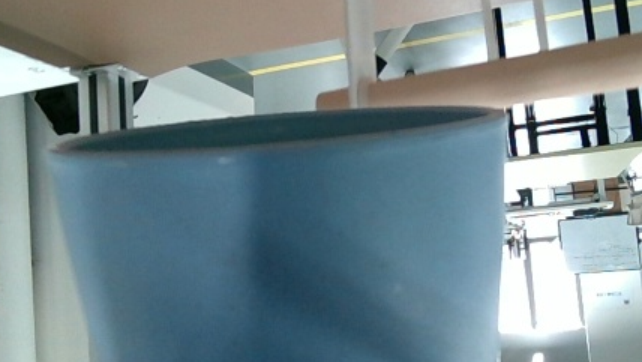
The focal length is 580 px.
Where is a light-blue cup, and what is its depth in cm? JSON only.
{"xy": [290, 272], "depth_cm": 7.6}
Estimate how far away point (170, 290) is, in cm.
7.8
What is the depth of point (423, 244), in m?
0.082
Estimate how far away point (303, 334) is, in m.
0.080
